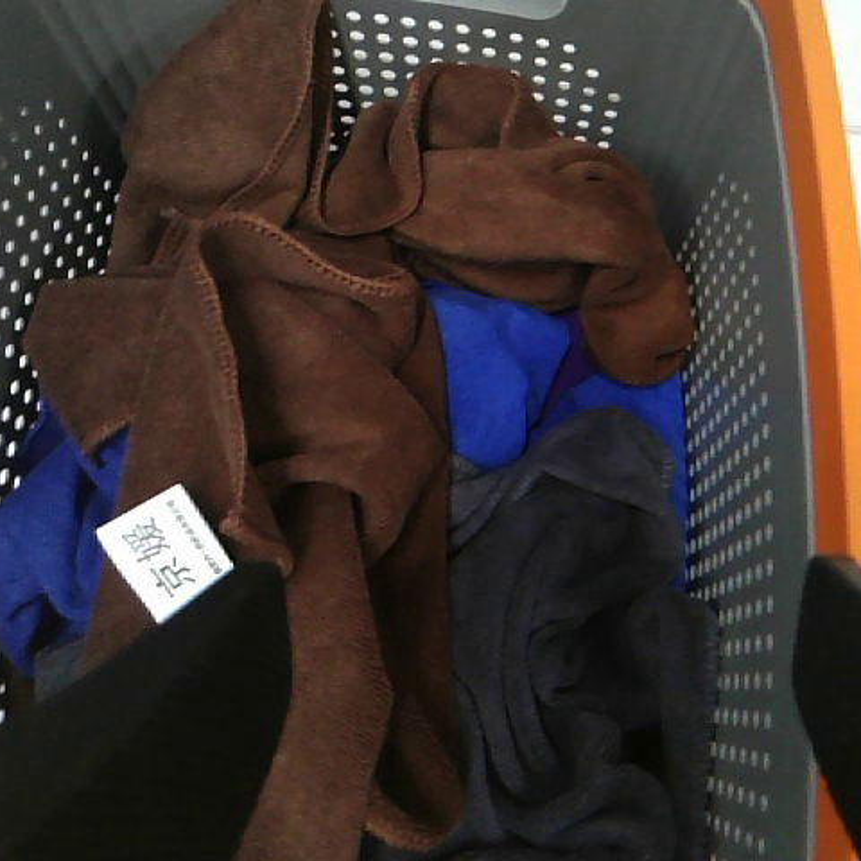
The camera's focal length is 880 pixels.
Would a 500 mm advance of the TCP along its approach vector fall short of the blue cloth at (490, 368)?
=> no
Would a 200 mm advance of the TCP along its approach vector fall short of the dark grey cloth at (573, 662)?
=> no
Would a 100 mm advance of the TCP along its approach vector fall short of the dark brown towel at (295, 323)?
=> yes
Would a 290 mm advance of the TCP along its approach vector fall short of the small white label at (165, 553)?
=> no
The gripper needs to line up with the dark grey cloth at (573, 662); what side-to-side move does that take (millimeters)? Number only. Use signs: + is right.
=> 12
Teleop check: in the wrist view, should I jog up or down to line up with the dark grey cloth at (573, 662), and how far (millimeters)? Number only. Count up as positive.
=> -113
